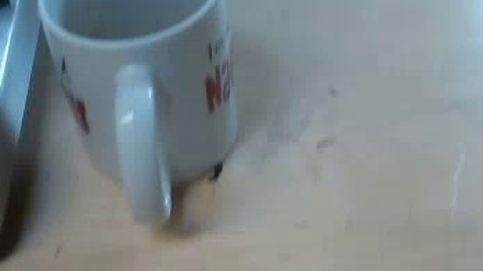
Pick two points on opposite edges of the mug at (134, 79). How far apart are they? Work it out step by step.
True size: about 7.6 cm
Edge pixels: (67, 99), (230, 51)
Size in the image = sqrt((230 - 67)^2 + (99 - 51)^2) = 170 px
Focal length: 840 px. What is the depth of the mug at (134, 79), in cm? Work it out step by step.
Depth = focal length * true size / size in the image = 840 * 7.6 / 170 = 37.6 cm
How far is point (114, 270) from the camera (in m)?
0.386
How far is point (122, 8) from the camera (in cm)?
41.2
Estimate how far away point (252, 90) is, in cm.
44.5
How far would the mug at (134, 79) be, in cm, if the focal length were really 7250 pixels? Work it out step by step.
Depth = focal length * true size / size in the image = 7250 * 7.6 / 170 = 324.1 cm
